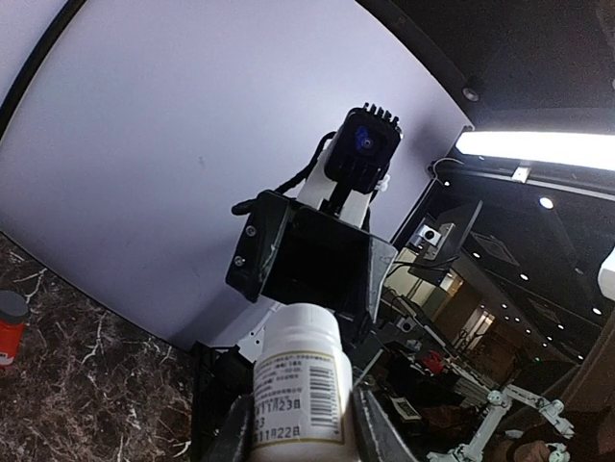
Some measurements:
Prompt: Between pixel 534,28 and pixel 191,91, which is at greater depth?
Response: I'd go with pixel 534,28.

Prompt: Along the viewing direction, how far away is pixel 293,216?
Response: 0.21 metres.

Prompt: Quick one: depth of pixel 502,60?
Response: It's about 2.20 metres away.

